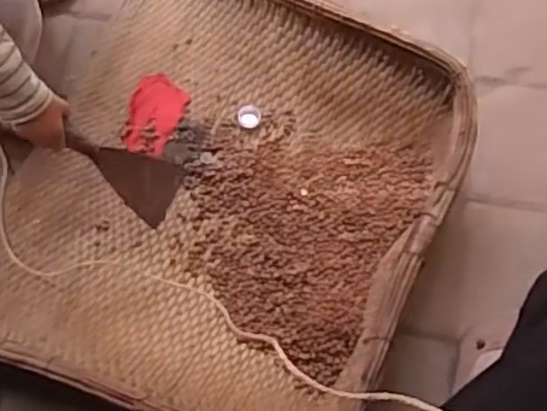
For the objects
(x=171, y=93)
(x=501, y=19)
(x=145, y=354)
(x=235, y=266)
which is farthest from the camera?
(x=501, y=19)

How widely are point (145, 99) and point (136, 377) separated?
0.418 metres

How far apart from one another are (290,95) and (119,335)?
42.4cm

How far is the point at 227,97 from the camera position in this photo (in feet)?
3.384

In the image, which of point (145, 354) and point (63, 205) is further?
point (63, 205)

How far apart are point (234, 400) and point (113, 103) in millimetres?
456

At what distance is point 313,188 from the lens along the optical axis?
3.232 feet

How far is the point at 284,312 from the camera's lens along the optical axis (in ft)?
2.915

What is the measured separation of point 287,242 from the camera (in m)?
0.943

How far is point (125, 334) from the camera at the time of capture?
0.858m

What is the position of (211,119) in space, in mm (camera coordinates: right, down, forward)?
(-91, -126, 1013)

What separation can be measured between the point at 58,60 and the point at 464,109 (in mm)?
593

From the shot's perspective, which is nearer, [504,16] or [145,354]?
[145,354]

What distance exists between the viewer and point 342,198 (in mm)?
980

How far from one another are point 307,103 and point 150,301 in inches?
14.47

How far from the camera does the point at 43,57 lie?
1.015 m

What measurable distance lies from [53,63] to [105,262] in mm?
331

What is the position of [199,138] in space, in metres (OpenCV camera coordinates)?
(-0.107, -0.098, 0.997)

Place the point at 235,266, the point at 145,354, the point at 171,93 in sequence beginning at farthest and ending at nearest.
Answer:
1. the point at 171,93
2. the point at 235,266
3. the point at 145,354

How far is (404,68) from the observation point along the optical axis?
0.952 metres

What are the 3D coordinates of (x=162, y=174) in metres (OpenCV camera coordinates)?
(-0.138, -0.039, 0.853)

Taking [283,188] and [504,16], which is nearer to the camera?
[283,188]

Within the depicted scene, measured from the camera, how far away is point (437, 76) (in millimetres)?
939
